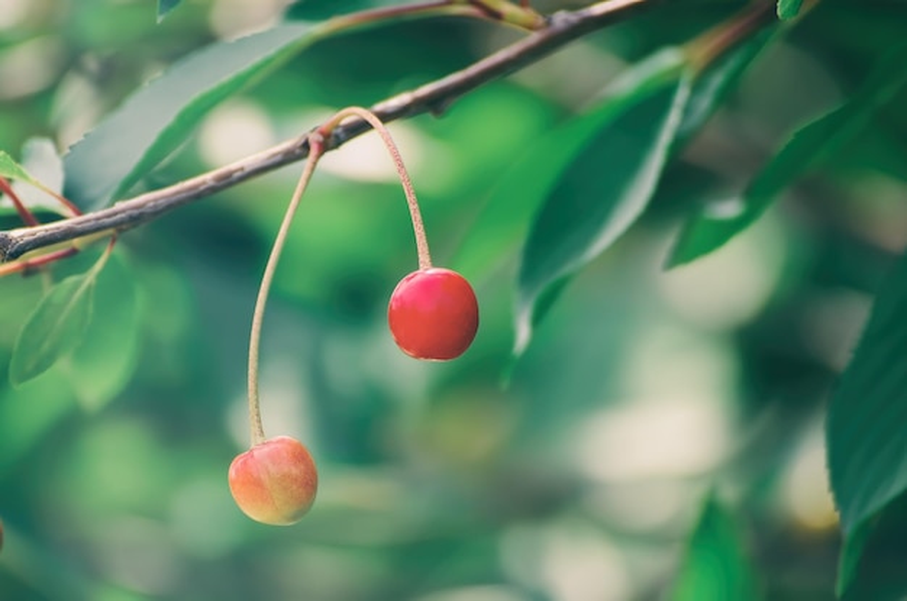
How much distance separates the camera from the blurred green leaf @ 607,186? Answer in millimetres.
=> 343 mm
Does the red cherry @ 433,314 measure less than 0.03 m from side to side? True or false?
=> true
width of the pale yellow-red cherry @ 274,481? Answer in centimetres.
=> 1.4 cm
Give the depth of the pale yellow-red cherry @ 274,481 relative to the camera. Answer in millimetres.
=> 277 mm
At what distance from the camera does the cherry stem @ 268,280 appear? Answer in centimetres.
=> 28.2 cm
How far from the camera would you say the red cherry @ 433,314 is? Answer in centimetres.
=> 27.2 cm
